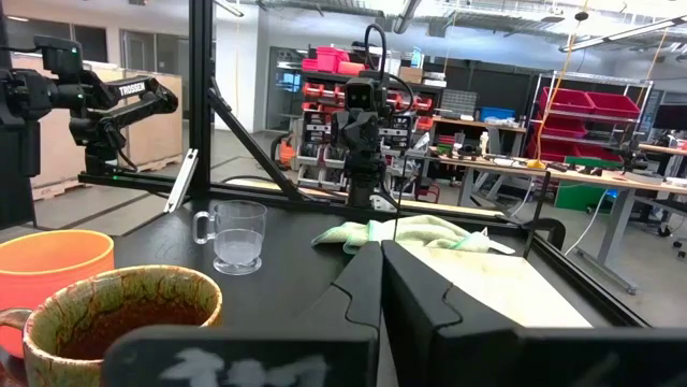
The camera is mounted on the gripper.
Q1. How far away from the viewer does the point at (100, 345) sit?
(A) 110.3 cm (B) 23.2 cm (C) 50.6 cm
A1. (B)

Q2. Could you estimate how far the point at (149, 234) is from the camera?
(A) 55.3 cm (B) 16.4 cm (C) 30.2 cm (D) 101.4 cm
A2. (A)

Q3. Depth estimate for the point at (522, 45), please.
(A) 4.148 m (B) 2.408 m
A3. (A)

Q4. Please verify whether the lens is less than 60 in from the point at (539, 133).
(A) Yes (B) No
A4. (B)

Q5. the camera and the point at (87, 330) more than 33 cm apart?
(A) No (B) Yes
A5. (A)

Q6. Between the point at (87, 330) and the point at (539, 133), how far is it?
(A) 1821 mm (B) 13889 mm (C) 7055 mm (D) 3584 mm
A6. (D)

